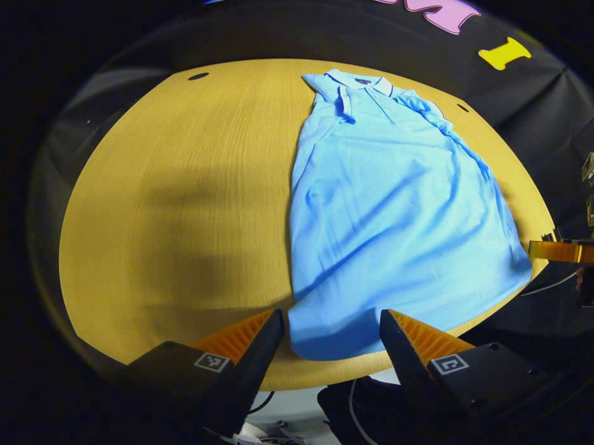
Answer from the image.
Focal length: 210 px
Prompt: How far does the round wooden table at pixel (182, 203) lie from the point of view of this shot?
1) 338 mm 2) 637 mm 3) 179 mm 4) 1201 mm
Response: 3)

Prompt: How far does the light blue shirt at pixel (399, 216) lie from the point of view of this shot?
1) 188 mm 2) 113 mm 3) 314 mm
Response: 1)

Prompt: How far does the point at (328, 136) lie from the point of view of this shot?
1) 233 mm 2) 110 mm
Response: 1)

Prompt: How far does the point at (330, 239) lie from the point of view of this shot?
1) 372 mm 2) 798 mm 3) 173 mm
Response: 3)

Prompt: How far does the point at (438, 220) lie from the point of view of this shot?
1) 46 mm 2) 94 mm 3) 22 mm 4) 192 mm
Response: 4)

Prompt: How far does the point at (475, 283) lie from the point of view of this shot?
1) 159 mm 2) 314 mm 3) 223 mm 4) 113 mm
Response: 1)

